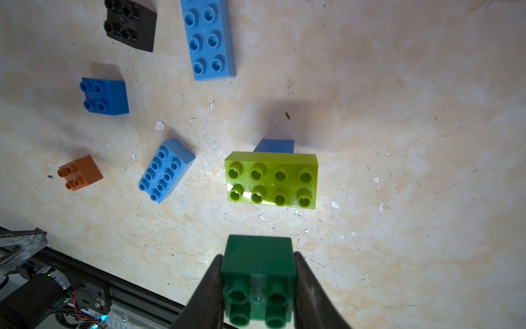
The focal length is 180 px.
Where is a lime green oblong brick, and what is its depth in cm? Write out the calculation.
Position in the image: (272, 181)
Opposite edges: (225, 178), (317, 182)
Size in the image = √((317 − 225)² + (182 − 178)²) = 92 px
Actual size ≈ 6.3 cm
Distance = focal length × actual size ÷ size in the image = 180 × 6.3 ÷ 92 = 12.3 cm
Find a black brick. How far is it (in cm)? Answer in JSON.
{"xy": [130, 24], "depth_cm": 15.6}
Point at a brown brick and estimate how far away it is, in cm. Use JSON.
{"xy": [81, 172], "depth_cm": 22.1}
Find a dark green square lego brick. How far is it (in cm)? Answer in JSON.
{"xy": [257, 264], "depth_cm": 7.8}
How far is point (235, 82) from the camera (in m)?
0.170
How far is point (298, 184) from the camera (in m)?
0.124
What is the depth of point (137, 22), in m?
0.154
